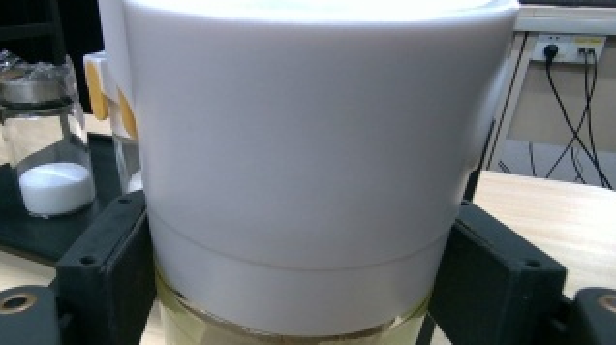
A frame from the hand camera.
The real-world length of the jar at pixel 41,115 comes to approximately eleven centimetres.
